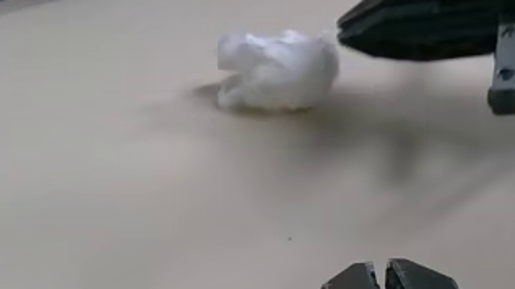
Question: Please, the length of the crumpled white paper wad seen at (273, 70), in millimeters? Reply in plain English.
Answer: Estimated 54 mm.

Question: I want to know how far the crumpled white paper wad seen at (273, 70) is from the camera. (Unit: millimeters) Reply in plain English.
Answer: I'd say 292 mm.

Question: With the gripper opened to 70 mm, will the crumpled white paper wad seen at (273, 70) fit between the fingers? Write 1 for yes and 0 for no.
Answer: 1

